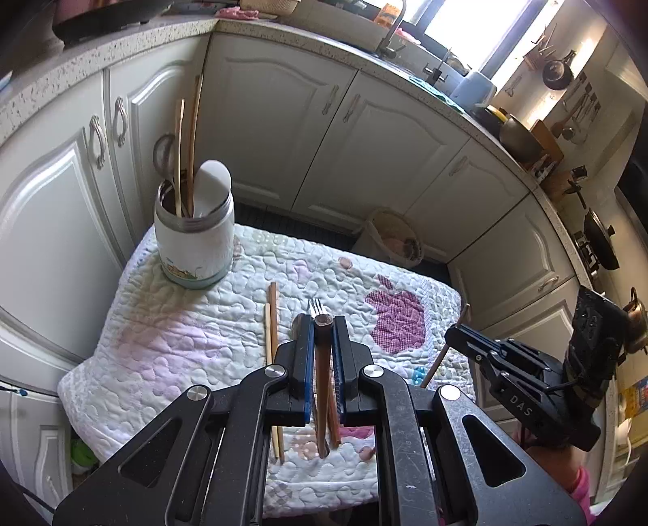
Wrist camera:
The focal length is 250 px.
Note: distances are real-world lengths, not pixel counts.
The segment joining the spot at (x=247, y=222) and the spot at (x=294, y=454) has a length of 923 millimetres.
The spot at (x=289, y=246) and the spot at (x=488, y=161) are 872 millimetres apart.
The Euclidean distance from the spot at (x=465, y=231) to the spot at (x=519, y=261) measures 327 millimetres.
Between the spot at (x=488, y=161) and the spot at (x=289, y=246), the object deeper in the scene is the spot at (x=488, y=161).
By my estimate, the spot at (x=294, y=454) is 236 millimetres from the camera.
